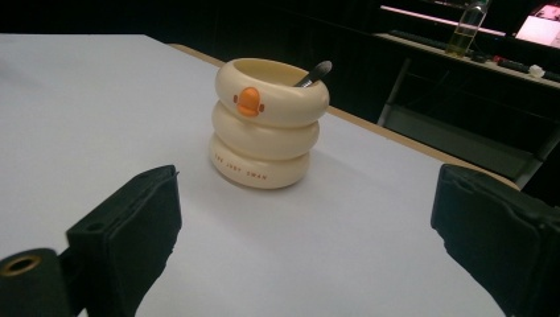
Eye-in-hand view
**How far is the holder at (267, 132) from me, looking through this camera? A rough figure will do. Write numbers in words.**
two hundred thirty-four millimetres

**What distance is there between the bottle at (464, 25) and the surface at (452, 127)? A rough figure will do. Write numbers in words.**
six hundred twenty-eight millimetres

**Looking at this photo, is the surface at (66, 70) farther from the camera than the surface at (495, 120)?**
no

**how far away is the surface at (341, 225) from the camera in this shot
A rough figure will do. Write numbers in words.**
two hundred fifty-two millimetres

